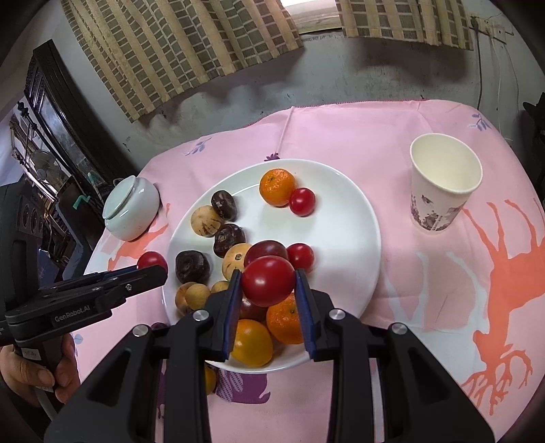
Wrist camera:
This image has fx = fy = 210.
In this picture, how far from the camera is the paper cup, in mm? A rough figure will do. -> 148 mm.
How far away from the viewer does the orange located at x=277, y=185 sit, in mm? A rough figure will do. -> 243 mm.
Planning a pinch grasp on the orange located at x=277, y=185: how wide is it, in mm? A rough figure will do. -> 41 mm.
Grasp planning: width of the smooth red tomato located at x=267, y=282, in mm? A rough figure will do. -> 32 mm.
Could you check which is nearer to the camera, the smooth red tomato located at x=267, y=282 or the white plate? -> The smooth red tomato.
